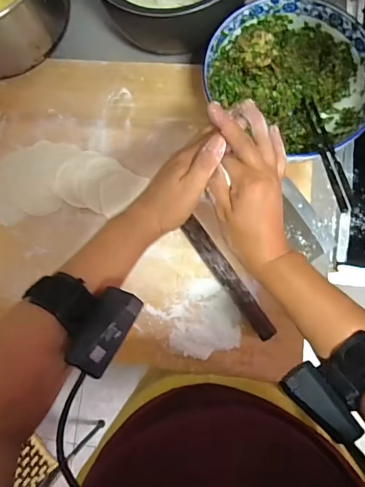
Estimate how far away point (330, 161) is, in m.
0.471
